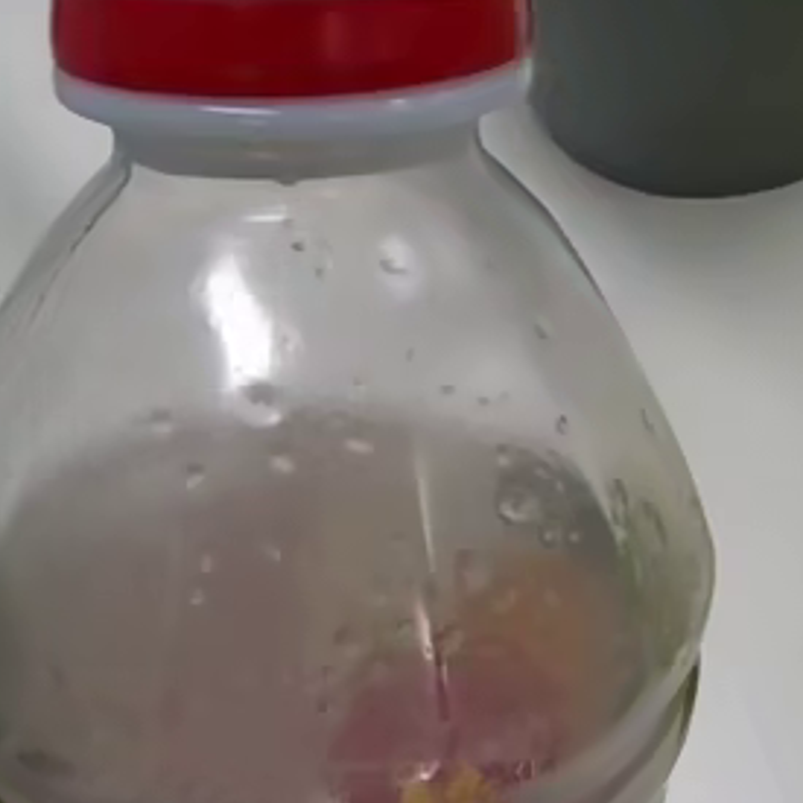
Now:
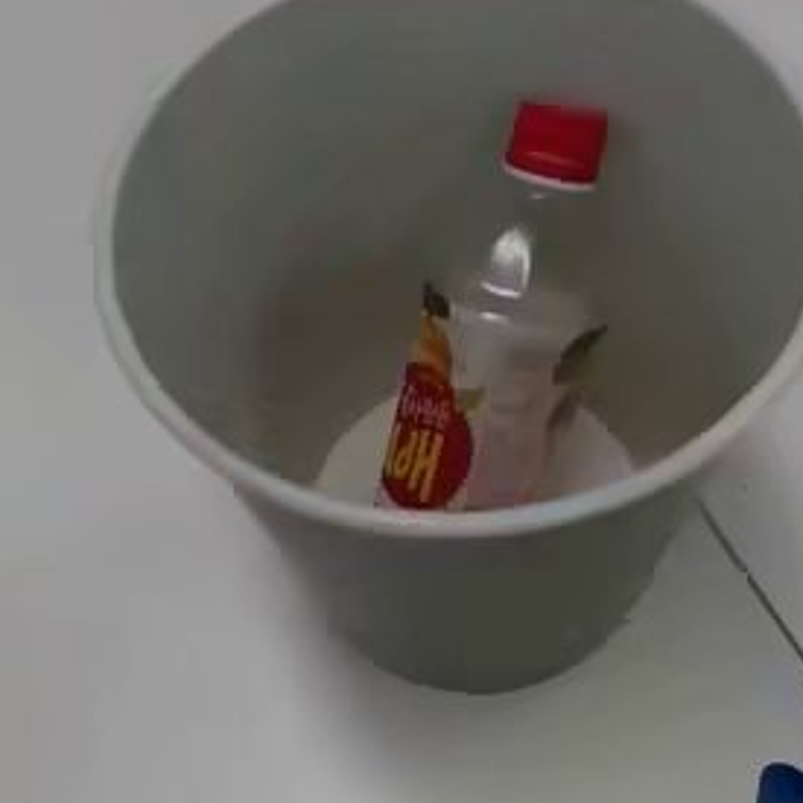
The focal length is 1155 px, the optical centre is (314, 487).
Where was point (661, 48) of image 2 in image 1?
out of view
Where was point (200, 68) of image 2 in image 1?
out of view
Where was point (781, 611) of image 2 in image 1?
out of view
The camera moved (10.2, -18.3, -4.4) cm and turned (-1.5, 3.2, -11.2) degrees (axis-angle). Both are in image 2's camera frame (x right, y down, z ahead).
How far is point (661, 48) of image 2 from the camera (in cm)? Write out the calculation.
Same point in image 1: out of view, so can't triangulate
Estimated depth ≈ 35.2 cm
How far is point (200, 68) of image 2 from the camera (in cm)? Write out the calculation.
Same point in image 1: out of view, so can't triangulate
Estimated depth ≈ 35.1 cm
